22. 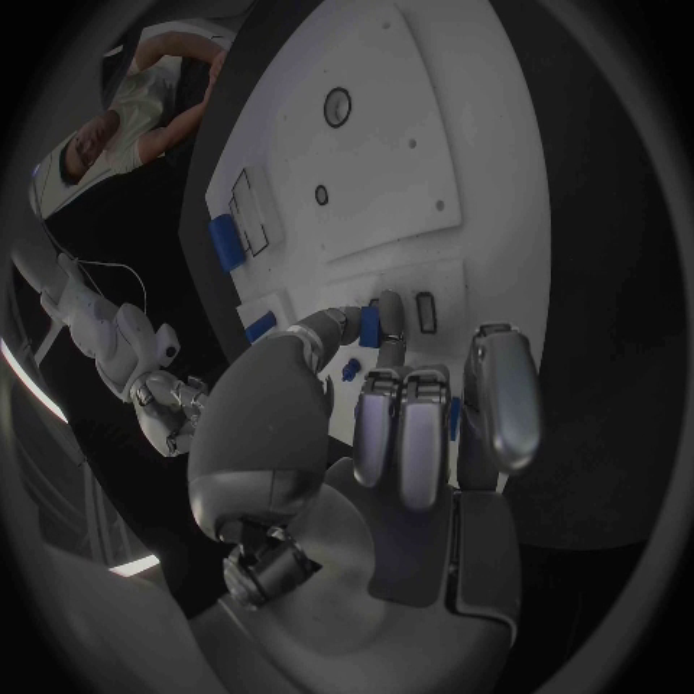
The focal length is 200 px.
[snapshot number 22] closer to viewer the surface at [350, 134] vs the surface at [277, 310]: the surface at [350, 134]
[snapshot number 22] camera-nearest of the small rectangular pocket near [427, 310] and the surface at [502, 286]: the surface at [502, 286]
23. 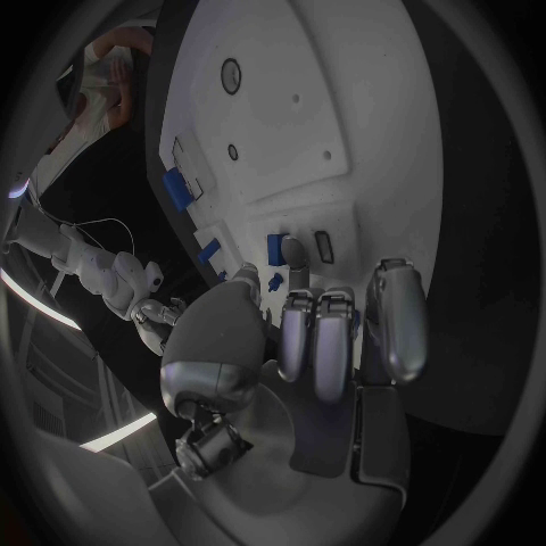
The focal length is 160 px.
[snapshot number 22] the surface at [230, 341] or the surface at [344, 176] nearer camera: the surface at [344, 176]
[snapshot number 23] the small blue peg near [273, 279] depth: 20 cm
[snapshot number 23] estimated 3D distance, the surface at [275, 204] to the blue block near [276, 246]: 3 cm
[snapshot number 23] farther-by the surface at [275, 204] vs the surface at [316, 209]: 3 cm
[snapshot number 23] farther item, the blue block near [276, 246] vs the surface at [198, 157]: the surface at [198, 157]
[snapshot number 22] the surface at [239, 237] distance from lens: 22 cm
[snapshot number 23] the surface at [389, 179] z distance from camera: 6 cm
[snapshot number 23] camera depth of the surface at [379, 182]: 7 cm
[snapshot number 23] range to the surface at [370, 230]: 9 cm
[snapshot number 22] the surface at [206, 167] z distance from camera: 21 cm
